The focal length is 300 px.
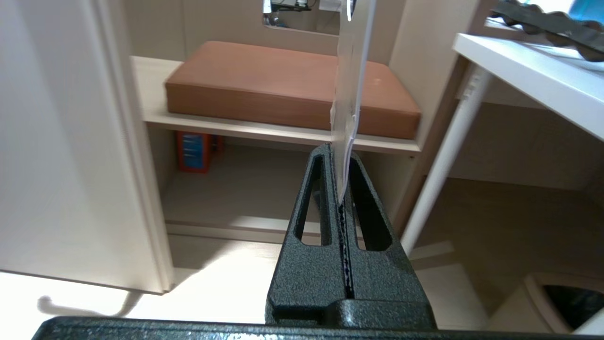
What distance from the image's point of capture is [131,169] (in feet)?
2.006

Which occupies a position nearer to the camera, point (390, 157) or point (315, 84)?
point (315, 84)

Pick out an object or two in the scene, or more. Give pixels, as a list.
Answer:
- thin sign (349, 85)

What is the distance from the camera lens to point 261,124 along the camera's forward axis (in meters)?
0.840

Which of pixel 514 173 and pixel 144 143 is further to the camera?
pixel 514 173

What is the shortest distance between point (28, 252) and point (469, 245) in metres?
1.391

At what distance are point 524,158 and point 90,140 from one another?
5.705 ft

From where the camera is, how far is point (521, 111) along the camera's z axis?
1331mm

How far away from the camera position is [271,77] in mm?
890

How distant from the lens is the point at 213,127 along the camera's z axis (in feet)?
2.628

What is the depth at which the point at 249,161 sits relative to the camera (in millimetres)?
1273

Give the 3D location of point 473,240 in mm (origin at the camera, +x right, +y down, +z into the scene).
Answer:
(655, 270, 1181)

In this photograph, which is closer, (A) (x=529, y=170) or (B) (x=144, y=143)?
(B) (x=144, y=143)

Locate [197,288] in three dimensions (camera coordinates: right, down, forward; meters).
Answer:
(-0.310, 0.341, 0.887)

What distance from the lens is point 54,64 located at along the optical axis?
19.69 inches

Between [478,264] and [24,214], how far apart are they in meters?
1.347

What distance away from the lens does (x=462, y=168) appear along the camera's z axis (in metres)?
1.502

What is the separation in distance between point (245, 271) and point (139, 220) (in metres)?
0.380
